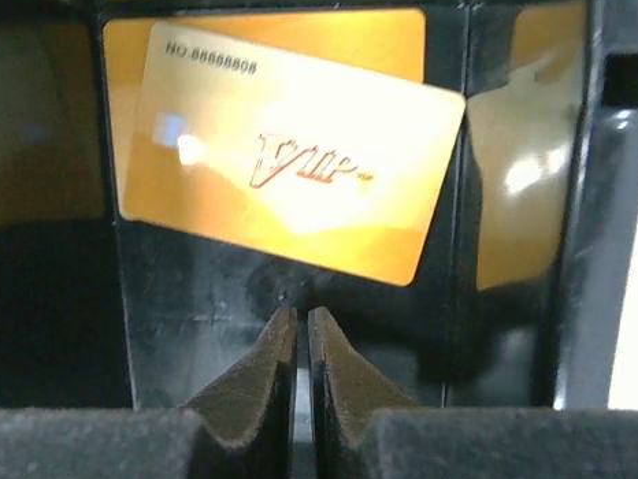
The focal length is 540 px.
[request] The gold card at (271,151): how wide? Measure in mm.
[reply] That'd be about 55 millimetres.
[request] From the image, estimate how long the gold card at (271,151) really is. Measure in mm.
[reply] 87 millimetres end to end.
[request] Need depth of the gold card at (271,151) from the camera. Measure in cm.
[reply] I'd say 15 centimetres.
